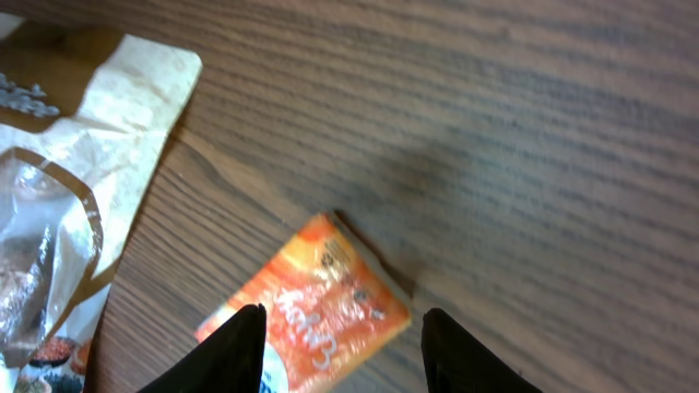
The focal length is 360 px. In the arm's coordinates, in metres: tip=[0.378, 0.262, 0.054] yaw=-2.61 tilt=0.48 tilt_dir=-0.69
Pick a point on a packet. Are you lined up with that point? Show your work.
Packet: at (333, 300)
Going straight down, the gripper lands at: (361, 296)
Gap right in the picture ≈ -0.010 m
Gap up in the picture ≈ -0.002 m
Picture right, in the arm's axes = (cos(yaw), sin(yaw)) = (cos(-2.61), sin(-2.61)) = (-0.862, -0.507)
Picture up, in the arm's axes = (-sin(yaw), cos(yaw)) = (0.507, -0.862)
Move = gap right · picture right + gap up · picture up = -0.010 · (-0.862, -0.507) + (-0.002) · (0.507, -0.862) = (0.008, 0.007) m
New position = tip + move = (0.378, 0.262) + (0.008, 0.007) = (0.386, 0.269) m
Distance to move = √(0.008² + 0.007²) = 0.011 m
Lined up (within 0.02 m)? 0.011 < 0.02, so yes
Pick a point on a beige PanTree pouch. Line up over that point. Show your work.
Beige PanTree pouch: at (98, 83)
Going straight down, the gripper lands at: (361, 296)
Gap right in the picture ≈ -0.125 m
Gap up in the picture ≈ 0.087 m
Picture right, in the arm's axes = (cos(yaw), sin(yaw)) = (cos(-2.61), sin(-2.61)) = (-0.862, -0.507)
Picture up, in the arm's axes = (-sin(yaw), cos(yaw)) = (0.507, -0.862)
Move = gap right · picture right + gap up · picture up = -0.125 · (-0.862, -0.507) + 0.087 · (0.507, -0.862) = (0.152, -0.012) m
New position = tip + move = (0.378, 0.262) + (0.152, -0.012) = (0.530, 0.250) m
Distance to move = √(0.152² + (-0.012)²) = 0.152 m
Lined up before the move (within 0.02 m)? 0.152 ≥ 0.02, so no
